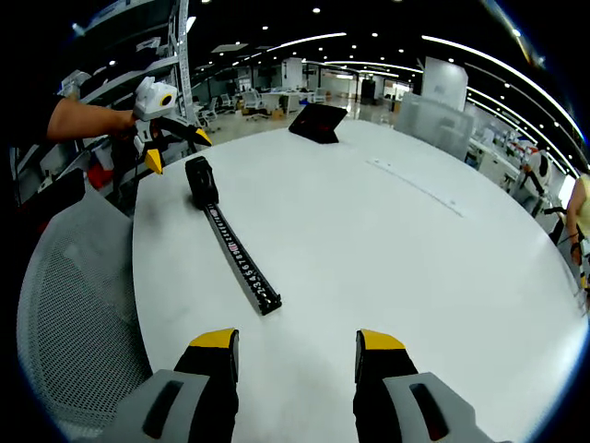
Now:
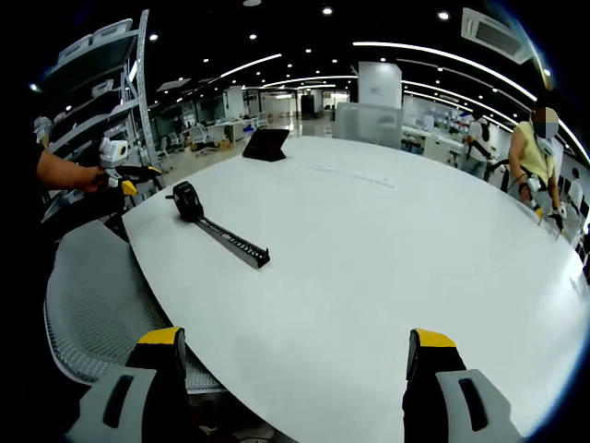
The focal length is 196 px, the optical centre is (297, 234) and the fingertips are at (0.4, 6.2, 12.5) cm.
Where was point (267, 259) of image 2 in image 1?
[277, 305]
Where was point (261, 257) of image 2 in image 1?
[269, 302]
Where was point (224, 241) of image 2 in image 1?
[228, 253]
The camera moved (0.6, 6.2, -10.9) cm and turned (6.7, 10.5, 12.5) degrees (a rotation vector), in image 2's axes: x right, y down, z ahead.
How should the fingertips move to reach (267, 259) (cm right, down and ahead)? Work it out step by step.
In image 1: (277, 305)
Lens distortion: small
With the camera's turn undone = (277, 305) rotated by (-6.7, -10.5, -12.5) degrees = (258, 342)
Parallax in y = 342 - 259 = 83 px
Pixels from centre = 342 - 234 = 108 px
Depth = (focal length × move down - pixels from centre × move ahead) / parallax = (196 × 6.2 - 108 × (-10.9)) / 83 = (1215.2 - (-1177.2)) / 83 = 2392.4 / 83 = 28.8 cm
Right of the camera = (x - centre x) × depth / focal length = (267 - 297) × 28.8 / 196 = -4.4 cm
Down from the camera = (y - centre y) × depth / focal length = (259 - 234) × 28.8 / 196 = 3.7 cm
From the fingertips = (right, down, depth) - fingertips = (-4.4, 3.7, 28.8) - (0.4, 6.2, 12.5) = (-4.8, -2.5, 16.3) cm
Is that point where the fingertips would close? no
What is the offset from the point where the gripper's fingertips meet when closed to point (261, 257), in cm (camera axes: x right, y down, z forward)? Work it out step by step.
In image 1: (269, 302)
Lens distortion: small
With the camera's turn undone = (269, 302) rotated by (-6.7, -10.5, -12.5) degrees = (249, 341)
Parallax in y = 341 - 257 = 84 px
Pixels from centre = 341 - 234 = 107 px
Depth = (focal length × move down - pixels from centre × move ahead) / parallax = (196 × 6.2 - 107 × (-10.9)) / 84 = (1215.2 - (-1166.3)) / 84 = 2381.5 / 84 = 28.4 cm
Right of the camera ≈ -5.3 cm
Down from the camera ≈ 3.5 cm
From the fingertips = (right, down, depth) - fingertips = (-5.3, 3.5, 28.4) - (0.4, 6.2, 12.5) = (-5.7, -2.7, 15.9) cm
Is that point where the fingertips would close? no
